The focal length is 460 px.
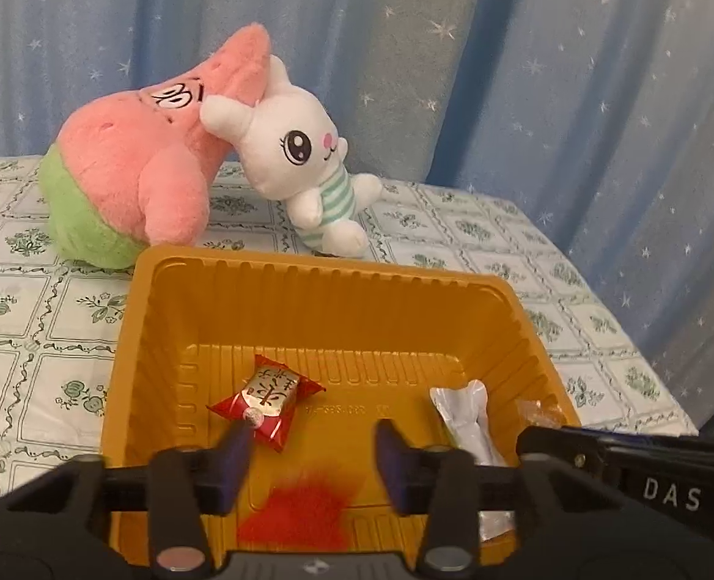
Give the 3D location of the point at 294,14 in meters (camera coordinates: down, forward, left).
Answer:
(-0.398, 0.566, 0.080)

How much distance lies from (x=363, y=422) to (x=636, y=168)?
27.84 inches

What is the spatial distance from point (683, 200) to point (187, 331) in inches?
33.55

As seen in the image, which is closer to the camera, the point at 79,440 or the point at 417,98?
the point at 79,440

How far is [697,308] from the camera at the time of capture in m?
0.932

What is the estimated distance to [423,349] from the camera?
358 mm

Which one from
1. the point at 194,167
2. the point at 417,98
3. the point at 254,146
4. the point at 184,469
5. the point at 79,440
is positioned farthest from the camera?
the point at 417,98

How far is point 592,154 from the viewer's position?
2.342 ft

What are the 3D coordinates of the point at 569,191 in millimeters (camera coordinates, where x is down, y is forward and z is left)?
(-183, 762, -392)

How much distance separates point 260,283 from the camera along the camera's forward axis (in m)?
0.294

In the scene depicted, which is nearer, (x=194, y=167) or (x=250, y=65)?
(x=194, y=167)

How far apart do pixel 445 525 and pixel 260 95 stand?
0.377 m

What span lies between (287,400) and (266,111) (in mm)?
235

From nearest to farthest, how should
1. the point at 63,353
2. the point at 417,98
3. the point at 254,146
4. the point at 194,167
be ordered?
1. the point at 63,353
2. the point at 194,167
3. the point at 254,146
4. the point at 417,98

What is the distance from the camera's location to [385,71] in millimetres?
563

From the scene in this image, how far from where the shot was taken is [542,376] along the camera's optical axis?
0.288 meters

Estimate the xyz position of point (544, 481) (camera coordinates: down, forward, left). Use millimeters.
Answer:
(38, 81, -39)

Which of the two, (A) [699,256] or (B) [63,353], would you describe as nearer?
(B) [63,353]

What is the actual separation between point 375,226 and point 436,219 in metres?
0.101

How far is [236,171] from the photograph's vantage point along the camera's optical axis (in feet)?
1.741

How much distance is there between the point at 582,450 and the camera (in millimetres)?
153

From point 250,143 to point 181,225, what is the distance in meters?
0.099

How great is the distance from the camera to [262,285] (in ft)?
0.969
